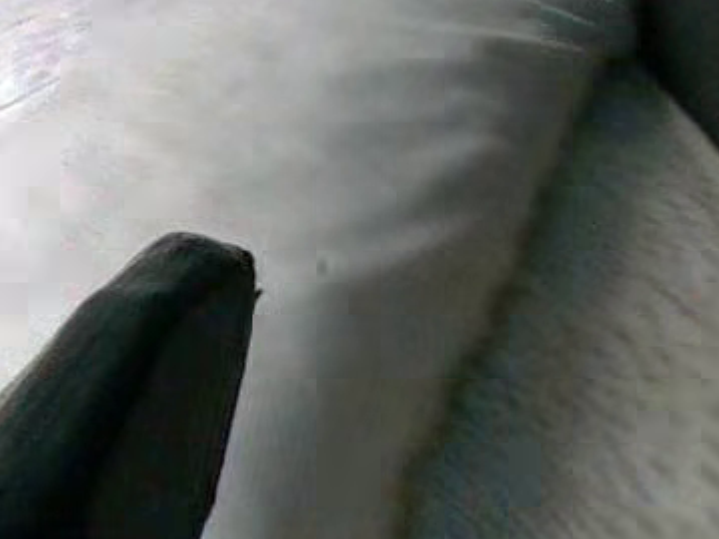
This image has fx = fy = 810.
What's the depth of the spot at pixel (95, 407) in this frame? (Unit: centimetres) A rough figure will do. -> 7 centimetres
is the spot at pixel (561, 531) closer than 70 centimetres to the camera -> yes
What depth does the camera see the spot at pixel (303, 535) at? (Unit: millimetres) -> 250 millimetres
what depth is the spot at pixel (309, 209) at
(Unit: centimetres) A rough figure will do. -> 31 centimetres
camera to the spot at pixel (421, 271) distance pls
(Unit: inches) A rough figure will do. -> 12 inches
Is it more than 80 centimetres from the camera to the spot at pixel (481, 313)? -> no
